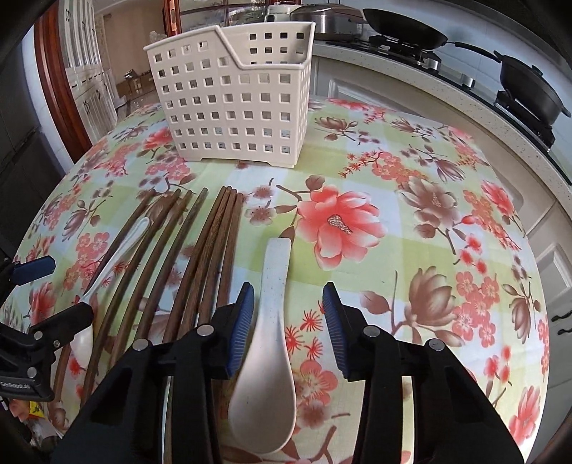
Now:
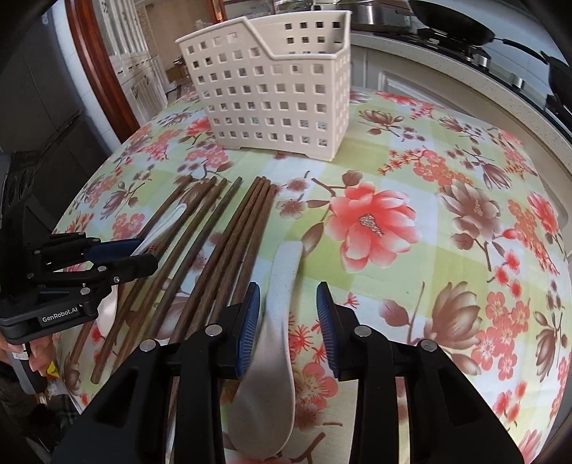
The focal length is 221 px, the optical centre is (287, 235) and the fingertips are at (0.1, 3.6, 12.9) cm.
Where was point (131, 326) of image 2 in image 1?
[111, 353]
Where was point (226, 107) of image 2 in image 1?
[189, 117]
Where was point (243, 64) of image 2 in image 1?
[210, 73]
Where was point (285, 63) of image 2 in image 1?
[253, 73]
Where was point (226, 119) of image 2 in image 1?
[188, 130]
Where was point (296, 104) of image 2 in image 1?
[261, 113]
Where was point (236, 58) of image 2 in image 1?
[204, 67]
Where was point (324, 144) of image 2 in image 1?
[286, 151]
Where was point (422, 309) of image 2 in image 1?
[399, 295]
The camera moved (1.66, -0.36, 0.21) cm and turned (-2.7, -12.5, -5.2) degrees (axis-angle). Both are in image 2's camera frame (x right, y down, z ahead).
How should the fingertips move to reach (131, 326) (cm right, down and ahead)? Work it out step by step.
Same point in image 1: (111, 353)
Lens distortion: too large to triangulate
Estimated depth ≈ 13.8 cm
Right of the camera ≈ -13.0 cm
Down from the camera ≈ 7.6 cm
Offset = (right, down, depth) − fingertips = (-13.0, 7.6, 13.8) − (0.1, 3.6, 12.9) = (-13.1, 4.0, 0.9) cm
Would the fingertips close on that exact spot? no
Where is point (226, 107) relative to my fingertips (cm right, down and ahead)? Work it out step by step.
Same point in image 1: (189, 117)
Lens distortion: too large to triangulate
Estimated depth ≈ 19.5 cm
Right of the camera ≈ -6.4 cm
Down from the camera ≈ -13.4 cm
Offset = (right, down, depth) − fingertips = (-6.4, -13.4, 19.5) − (0.1, 3.6, 12.9) = (-6.5, -17.0, 6.6) cm
Would the fingertips close on that exact spot? no
